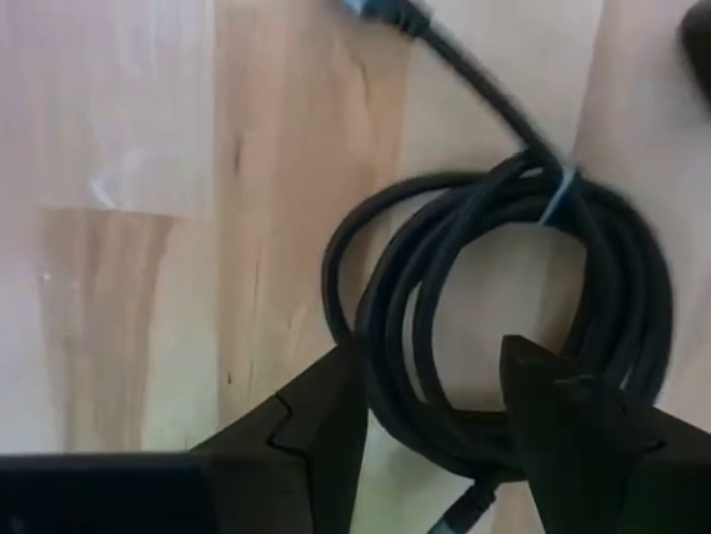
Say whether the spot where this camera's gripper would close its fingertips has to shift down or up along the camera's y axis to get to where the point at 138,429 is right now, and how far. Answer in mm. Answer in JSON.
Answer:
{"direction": "down", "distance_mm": 26}

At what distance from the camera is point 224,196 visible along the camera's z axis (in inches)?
4.70

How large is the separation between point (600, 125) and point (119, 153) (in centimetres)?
11.6

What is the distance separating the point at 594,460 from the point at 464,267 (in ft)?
0.221

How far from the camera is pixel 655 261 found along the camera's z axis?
0.383 feet

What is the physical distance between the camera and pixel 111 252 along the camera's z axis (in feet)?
0.405

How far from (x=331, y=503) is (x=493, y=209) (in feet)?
0.243

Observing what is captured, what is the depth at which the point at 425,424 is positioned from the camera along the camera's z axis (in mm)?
124

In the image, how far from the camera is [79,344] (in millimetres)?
131

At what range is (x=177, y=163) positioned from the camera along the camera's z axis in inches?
4.61

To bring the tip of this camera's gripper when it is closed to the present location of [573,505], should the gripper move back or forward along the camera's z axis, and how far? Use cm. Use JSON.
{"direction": "back", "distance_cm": 3.8}

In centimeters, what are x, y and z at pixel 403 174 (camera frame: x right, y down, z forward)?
(1.2, -2.3, 11.8)

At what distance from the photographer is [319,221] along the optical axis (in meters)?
0.122

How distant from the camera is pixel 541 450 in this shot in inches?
3.18

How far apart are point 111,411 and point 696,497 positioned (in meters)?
0.138

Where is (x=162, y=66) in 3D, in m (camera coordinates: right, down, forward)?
(-0.043, -0.045, 0.110)

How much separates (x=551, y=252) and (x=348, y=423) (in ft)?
0.252

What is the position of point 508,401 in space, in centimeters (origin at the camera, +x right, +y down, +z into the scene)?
(3.2, 2.8, 9.8)

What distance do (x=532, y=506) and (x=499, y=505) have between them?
0.037 feet

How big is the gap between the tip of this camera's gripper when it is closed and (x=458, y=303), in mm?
25

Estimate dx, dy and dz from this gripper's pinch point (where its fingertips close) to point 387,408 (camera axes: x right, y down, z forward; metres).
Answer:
(-0.011, 0.017, 0.016)

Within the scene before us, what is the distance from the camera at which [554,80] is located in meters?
0.111
